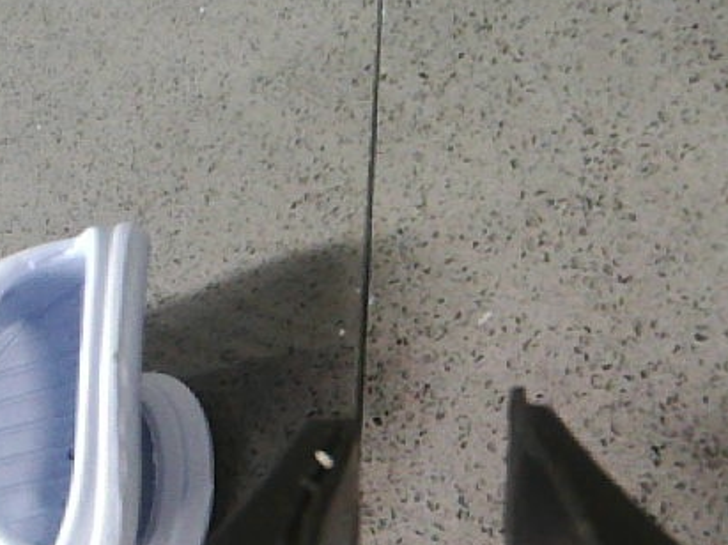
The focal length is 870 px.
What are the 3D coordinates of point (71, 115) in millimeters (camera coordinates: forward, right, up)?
(416, -136, 74)

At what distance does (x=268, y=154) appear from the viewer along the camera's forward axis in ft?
1.08

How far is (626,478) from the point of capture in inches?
8.42

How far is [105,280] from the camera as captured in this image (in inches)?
8.25

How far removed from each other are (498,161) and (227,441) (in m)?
0.13

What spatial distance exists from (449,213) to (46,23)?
29.0 cm

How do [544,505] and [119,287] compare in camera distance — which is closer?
[544,505]

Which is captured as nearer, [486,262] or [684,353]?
[684,353]

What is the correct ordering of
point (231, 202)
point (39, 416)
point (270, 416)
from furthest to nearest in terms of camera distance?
point (231, 202), point (270, 416), point (39, 416)

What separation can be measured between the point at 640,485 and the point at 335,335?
10.8 cm

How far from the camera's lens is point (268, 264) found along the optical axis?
1.013 feet

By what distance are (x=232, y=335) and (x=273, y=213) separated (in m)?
0.05

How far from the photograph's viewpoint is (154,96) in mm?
384

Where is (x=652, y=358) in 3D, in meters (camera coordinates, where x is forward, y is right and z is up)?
(0.220, 0.074, -0.022)

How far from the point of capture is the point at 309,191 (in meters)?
0.31

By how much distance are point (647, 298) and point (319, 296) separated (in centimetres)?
11.0

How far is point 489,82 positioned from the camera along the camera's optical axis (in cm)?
28.1

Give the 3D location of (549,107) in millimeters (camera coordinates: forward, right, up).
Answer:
(264, 57, 51)

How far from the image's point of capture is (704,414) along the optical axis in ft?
0.68

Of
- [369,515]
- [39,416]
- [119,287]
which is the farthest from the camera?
[369,515]

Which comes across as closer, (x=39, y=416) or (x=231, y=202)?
(x=39, y=416)

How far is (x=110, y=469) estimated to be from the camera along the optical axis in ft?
0.66
